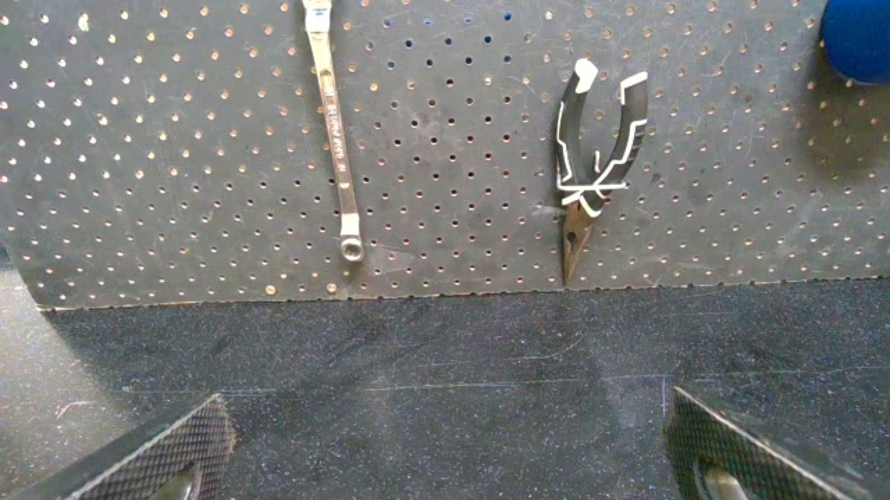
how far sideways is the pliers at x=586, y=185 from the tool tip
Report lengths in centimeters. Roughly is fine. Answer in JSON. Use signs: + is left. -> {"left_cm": -9}
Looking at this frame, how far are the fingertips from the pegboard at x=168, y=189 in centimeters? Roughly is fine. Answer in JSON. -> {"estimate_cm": 33}
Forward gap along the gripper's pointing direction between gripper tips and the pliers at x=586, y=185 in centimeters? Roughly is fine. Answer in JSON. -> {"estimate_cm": 24}
